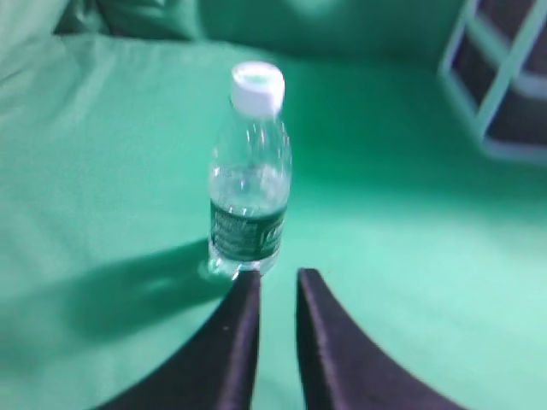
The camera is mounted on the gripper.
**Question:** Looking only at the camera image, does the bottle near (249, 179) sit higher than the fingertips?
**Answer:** yes

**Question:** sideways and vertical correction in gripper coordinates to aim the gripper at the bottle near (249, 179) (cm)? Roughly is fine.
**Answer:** left by 2cm / down by 2cm

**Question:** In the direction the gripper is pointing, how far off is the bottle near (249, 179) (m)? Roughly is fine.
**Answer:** approximately 0.16m

